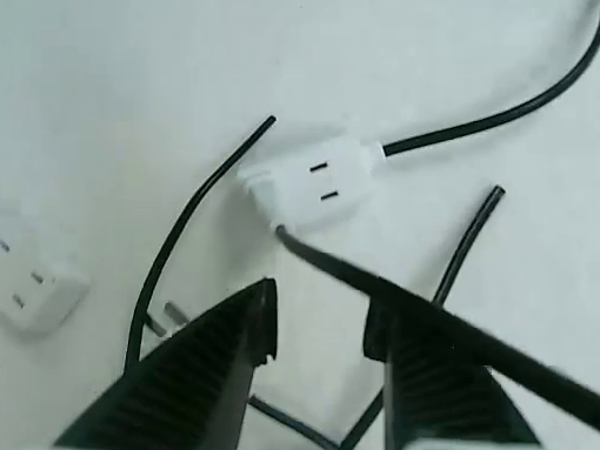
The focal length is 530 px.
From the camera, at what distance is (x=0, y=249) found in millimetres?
217

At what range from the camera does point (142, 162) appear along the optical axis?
23.5cm

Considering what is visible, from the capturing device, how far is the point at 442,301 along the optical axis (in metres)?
0.202

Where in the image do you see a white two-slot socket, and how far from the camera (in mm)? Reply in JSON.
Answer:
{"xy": [321, 181], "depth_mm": 194}

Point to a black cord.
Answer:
[480, 346]

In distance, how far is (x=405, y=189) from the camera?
0.214 m

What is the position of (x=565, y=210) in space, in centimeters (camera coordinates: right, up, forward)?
(10.3, 0.5, 20.3)

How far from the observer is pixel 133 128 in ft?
0.785

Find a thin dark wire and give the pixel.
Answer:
(174, 236)

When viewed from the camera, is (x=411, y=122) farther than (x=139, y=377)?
Yes

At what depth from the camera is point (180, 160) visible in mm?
233

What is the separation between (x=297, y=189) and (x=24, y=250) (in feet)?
0.374

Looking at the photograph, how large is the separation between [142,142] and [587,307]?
0.193m

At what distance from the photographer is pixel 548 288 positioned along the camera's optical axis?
19.9 cm

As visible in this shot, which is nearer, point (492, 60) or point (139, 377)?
point (139, 377)

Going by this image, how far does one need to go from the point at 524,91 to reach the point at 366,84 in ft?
0.210

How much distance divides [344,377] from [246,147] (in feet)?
0.340

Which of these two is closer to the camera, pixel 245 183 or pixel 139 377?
pixel 139 377

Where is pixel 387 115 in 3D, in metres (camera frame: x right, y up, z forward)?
(0.037, 0.046, 0.222)

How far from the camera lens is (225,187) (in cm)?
22.7
